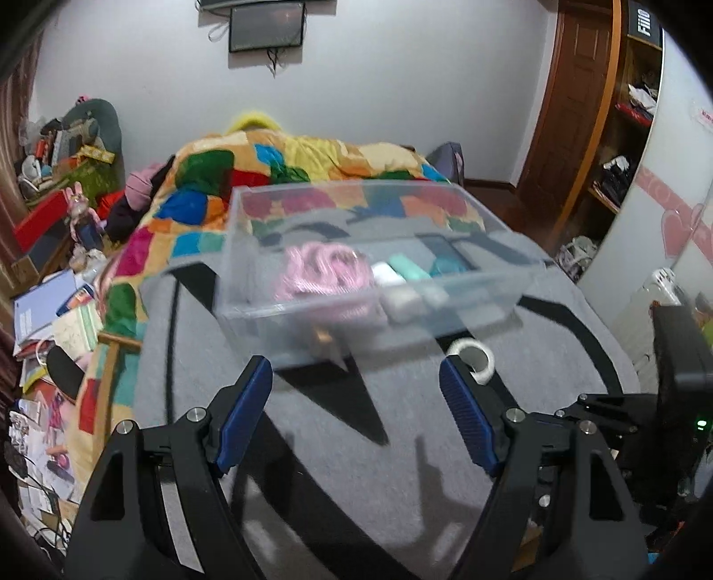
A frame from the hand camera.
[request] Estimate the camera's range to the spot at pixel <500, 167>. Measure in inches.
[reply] 78.4 in
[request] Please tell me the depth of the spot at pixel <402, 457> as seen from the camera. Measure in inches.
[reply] 6.0 in
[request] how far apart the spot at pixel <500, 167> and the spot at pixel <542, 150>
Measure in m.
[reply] 0.439 m
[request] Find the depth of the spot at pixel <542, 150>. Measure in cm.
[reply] 165.1 cm
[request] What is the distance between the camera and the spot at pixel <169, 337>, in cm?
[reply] 19.1 cm
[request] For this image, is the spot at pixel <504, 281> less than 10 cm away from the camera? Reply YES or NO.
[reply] NO
